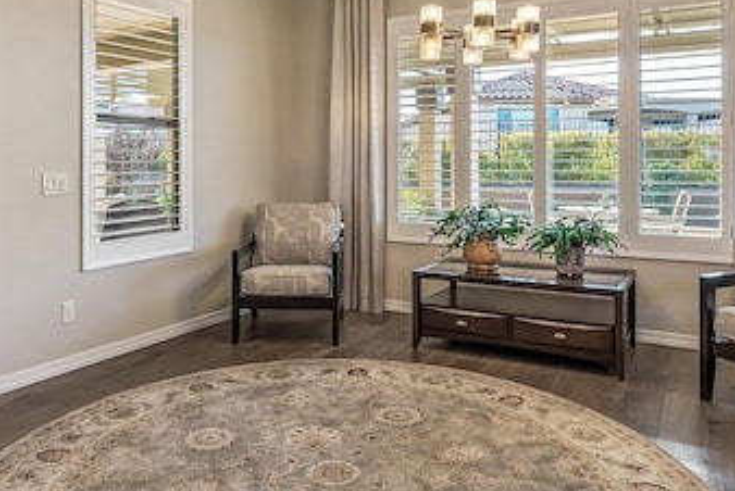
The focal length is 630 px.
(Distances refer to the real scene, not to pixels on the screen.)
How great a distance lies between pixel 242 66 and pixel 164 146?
1.11 m

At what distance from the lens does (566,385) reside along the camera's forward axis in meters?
3.84

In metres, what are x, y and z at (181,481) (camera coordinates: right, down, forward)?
(-0.75, 0.92, 2.61)

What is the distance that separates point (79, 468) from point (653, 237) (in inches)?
151

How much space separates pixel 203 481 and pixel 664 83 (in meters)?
3.86

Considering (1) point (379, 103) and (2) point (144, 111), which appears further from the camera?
(1) point (379, 103)

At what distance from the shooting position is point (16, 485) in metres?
2.52

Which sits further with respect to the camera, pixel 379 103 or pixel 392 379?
pixel 379 103

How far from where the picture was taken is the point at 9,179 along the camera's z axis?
134 inches

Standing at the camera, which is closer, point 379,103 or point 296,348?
point 296,348

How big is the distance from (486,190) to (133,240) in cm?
271

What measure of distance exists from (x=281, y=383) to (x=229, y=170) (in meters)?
2.08

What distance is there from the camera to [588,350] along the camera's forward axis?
403 centimetres

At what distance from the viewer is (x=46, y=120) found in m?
3.58

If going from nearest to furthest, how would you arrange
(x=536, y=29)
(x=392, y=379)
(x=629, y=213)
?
1. (x=536, y=29)
2. (x=392, y=379)
3. (x=629, y=213)

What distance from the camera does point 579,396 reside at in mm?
3669

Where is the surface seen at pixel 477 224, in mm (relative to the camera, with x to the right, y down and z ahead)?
(757, -167, 4477)

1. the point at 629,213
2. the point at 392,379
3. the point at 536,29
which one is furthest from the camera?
the point at 629,213

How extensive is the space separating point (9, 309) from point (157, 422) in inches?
46.3

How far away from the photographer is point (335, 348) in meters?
4.46

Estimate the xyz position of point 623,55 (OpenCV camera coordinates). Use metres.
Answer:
(1.83, -1.39, 4.50)

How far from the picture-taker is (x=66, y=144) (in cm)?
372

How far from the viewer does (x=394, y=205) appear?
544 cm
